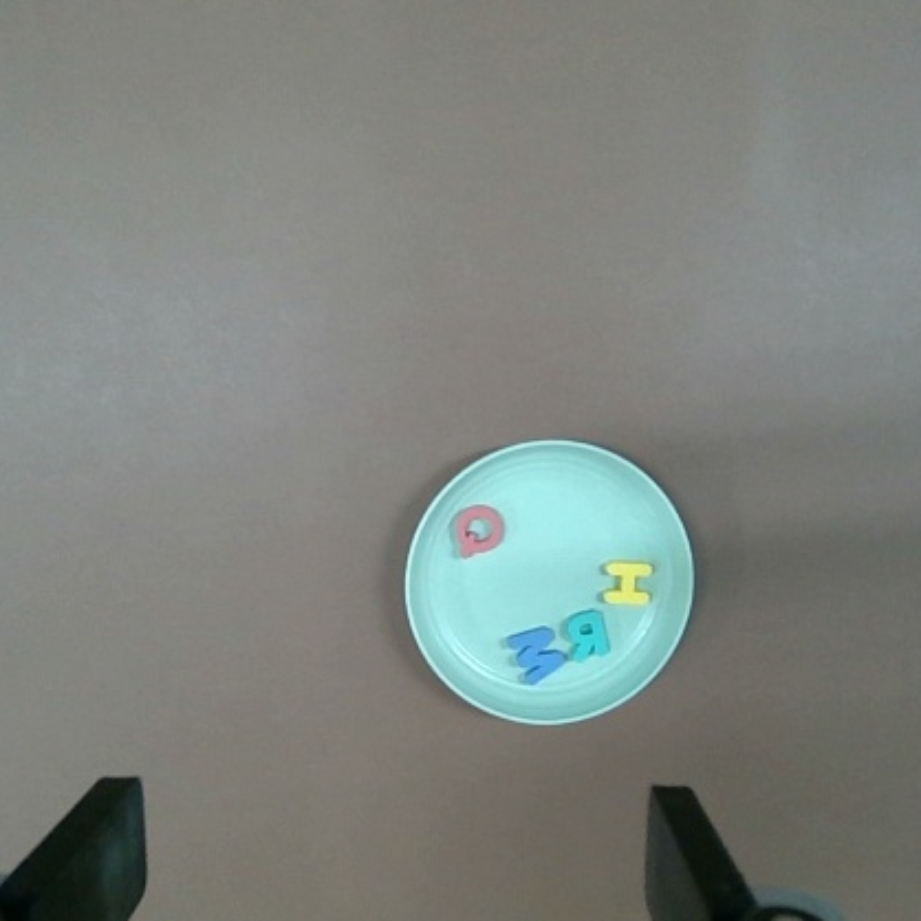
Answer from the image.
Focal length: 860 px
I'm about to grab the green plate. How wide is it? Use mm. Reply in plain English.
That'd be about 198 mm.

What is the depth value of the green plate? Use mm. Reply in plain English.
About 609 mm.

